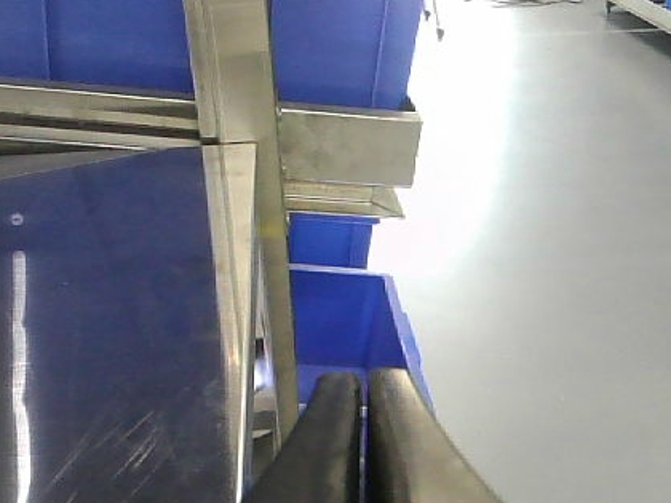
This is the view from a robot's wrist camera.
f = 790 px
the blue bin at pixel (347, 326) distance to camera (feet): 4
greater camera distance (pixel (590, 245), pixel (29, 40)): pixel (590, 245)
more distant of pixel (614, 293) / pixel (272, 174): pixel (614, 293)
Distance (the blue bin at pixel (347, 326), pixel (614, 293)) (feet): 3
